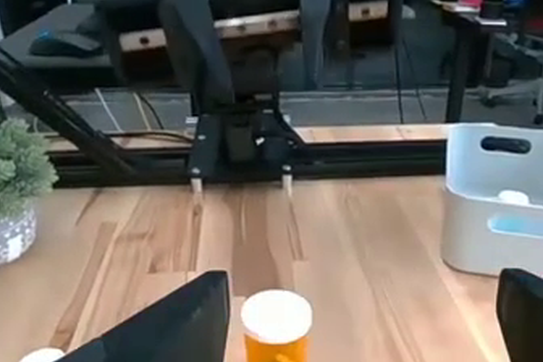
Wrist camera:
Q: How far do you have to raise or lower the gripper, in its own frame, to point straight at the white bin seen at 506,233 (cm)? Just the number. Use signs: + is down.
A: 13.1
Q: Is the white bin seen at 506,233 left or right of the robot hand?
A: right
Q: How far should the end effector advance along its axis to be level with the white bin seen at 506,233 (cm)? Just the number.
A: 32.3
